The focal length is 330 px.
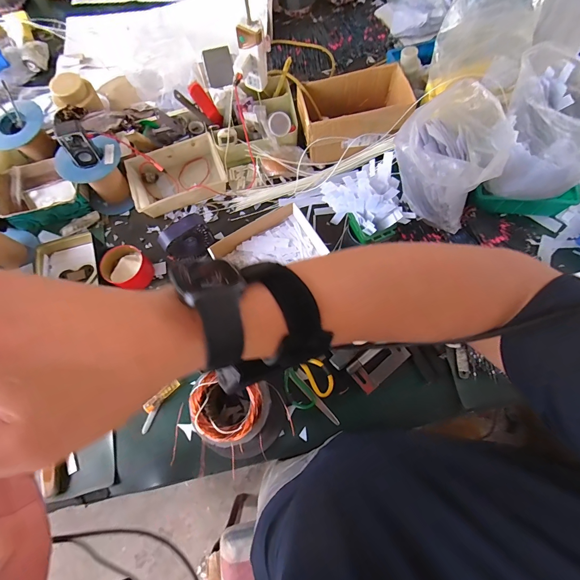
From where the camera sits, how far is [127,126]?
3.069 feet

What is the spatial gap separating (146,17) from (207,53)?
0.448m

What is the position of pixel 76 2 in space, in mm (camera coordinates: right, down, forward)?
(-797, -1075, 1225)

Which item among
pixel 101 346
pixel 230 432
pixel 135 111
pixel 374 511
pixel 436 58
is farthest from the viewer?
pixel 135 111

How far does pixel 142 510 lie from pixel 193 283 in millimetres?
1135

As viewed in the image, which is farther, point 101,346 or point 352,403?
point 352,403

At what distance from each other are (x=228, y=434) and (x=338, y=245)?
1.724 ft

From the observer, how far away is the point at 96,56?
1106 mm

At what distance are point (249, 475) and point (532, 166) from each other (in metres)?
1.459

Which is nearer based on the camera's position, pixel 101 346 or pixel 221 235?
pixel 101 346

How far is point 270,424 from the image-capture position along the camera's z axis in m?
0.719

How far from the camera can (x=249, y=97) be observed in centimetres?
89.3

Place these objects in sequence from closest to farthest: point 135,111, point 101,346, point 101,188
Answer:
1. point 101,346
2. point 101,188
3. point 135,111

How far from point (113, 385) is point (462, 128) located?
83.8 cm

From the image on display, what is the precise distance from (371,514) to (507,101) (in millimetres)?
936

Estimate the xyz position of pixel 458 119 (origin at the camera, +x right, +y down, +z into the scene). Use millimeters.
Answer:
(368, -373, 718)

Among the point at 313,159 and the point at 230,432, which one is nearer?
the point at 230,432

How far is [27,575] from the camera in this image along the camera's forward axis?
228mm

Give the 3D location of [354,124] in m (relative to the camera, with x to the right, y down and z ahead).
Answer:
(0.164, -0.423, 0.838)

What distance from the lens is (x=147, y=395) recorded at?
0.494 ft

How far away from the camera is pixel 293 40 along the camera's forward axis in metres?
1.090

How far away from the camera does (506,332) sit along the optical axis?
0.736 ft

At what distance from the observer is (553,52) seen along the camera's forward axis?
2.154 ft
